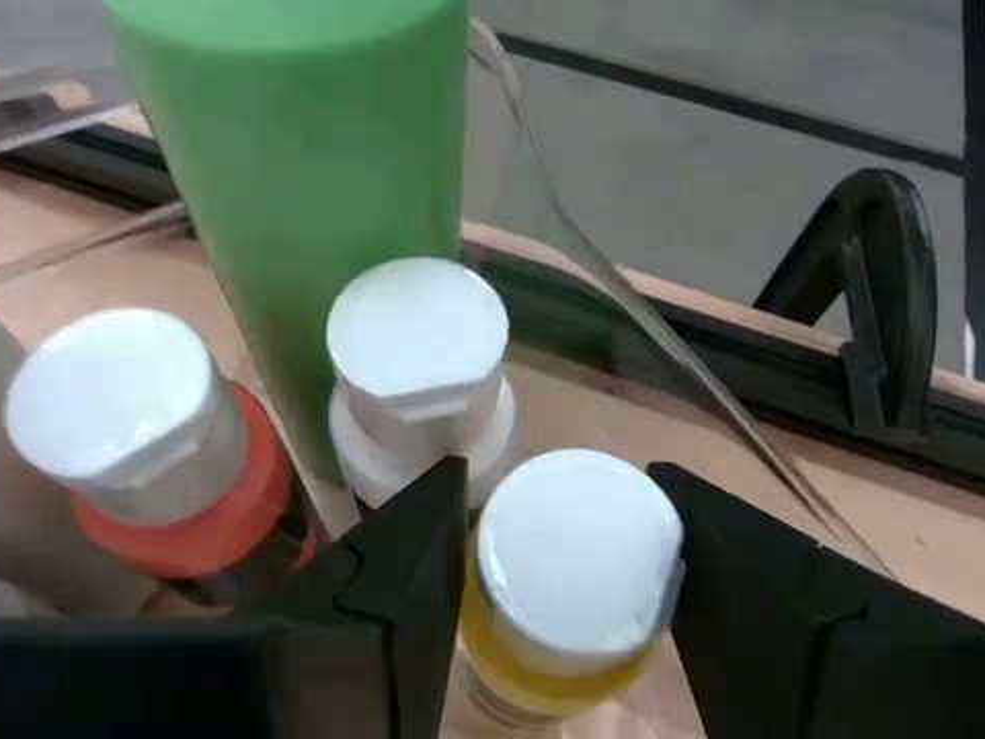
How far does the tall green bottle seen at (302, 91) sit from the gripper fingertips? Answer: 6.9 cm
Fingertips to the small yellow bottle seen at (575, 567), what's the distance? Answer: 2.8 cm
